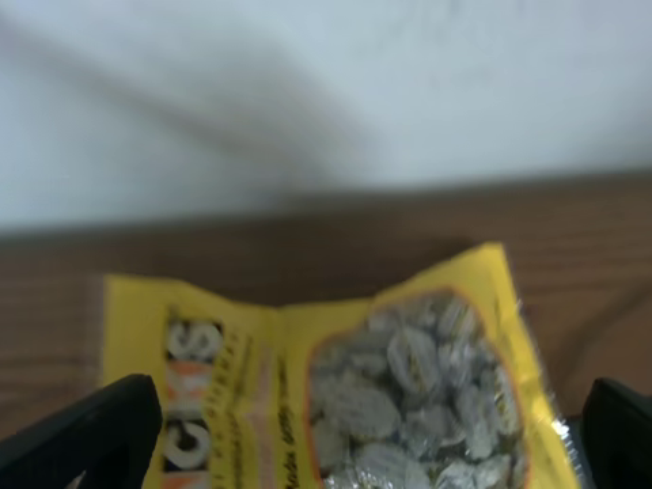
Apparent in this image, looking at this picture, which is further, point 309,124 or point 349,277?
point 349,277

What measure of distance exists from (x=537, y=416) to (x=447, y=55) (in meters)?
0.145

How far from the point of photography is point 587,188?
248 mm

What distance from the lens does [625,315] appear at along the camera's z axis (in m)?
0.211

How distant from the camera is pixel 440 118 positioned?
198 mm

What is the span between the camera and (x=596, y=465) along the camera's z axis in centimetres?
8.4

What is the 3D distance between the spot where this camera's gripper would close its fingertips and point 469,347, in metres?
0.088

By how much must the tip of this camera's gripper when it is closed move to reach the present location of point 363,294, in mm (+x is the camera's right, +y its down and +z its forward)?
(9, -11, 111)

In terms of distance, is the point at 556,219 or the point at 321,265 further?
the point at 556,219

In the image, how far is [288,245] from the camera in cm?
21.5

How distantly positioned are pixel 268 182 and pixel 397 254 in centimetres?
7.2

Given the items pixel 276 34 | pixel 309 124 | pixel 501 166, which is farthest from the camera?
pixel 501 166

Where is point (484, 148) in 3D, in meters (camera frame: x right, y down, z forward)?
(0.081, -0.049, 0.220)

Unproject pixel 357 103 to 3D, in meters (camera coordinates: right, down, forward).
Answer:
(0.014, -0.059, 0.184)

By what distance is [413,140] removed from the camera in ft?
0.679

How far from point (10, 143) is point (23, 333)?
0.244 feet

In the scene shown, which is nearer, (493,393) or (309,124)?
(493,393)

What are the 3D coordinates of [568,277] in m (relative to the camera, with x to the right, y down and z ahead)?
(0.126, 0.017, 0.219)

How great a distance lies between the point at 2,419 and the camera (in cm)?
17.2

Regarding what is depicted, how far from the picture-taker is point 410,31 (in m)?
0.159

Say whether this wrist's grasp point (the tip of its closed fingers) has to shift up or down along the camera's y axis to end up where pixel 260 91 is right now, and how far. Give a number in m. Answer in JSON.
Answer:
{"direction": "up", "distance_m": 0.092}

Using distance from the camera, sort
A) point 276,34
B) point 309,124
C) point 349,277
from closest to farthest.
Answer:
1. point 276,34
2. point 309,124
3. point 349,277

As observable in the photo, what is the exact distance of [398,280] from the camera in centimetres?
21.0

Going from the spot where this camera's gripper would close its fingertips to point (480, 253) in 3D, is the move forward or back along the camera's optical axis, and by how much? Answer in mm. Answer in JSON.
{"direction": "forward", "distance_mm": 96}

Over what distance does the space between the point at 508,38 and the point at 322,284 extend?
0.427ft

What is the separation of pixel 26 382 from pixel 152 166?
0.096 metres

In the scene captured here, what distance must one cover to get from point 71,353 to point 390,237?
147 mm
